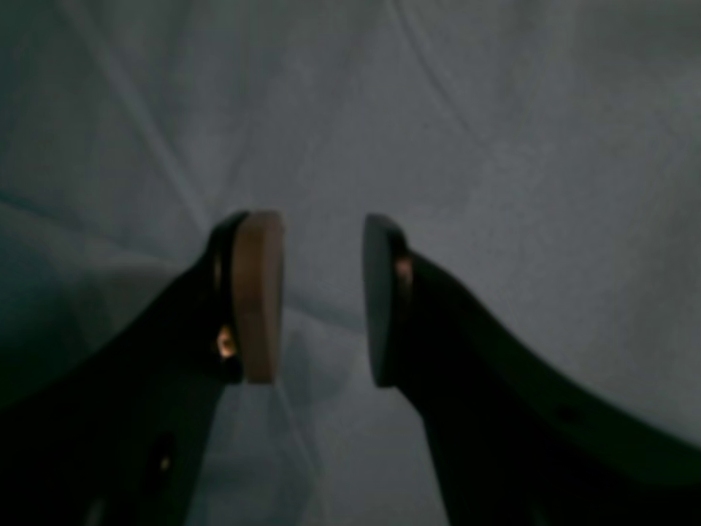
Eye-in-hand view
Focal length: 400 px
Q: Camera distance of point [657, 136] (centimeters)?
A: It's about 19.0 cm away.
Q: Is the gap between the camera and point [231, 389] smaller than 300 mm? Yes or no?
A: yes
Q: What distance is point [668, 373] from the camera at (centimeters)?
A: It's roughly 19.6 cm from the lens.
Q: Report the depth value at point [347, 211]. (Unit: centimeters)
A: The depth is 18.2 cm.
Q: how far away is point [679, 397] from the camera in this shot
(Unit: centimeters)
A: Maybe 19.6 cm.
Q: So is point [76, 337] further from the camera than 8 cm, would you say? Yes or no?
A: yes
